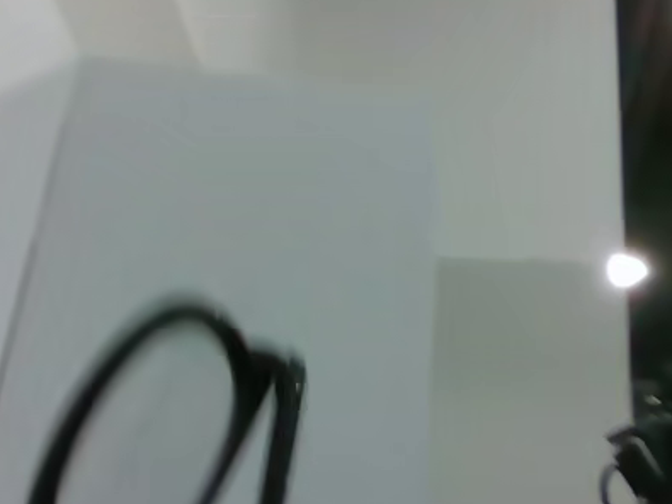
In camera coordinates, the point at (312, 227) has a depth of 0.937 m.
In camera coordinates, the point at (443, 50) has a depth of 2.120 m.
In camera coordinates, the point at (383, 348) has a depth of 0.882 m.
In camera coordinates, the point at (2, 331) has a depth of 0.843 m.
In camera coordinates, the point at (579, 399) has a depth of 1.753 m.
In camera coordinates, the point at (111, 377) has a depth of 0.852 m.
